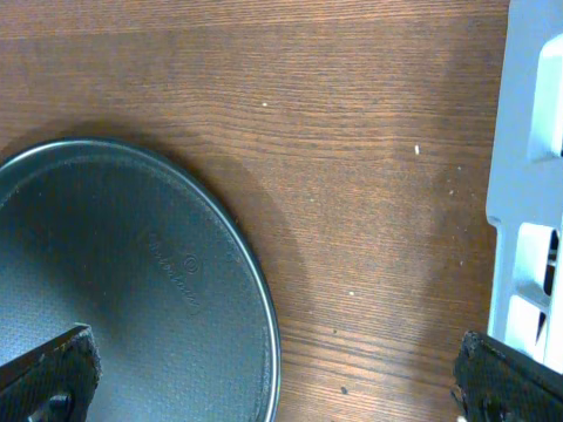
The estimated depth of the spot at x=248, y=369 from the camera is 0.315 m.
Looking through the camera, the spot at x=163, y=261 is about 0.331 m away.
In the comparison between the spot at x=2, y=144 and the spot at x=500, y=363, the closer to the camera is the spot at x=500, y=363.
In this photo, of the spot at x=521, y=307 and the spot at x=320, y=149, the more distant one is the spot at x=320, y=149.
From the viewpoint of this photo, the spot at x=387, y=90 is 0.283 m away.
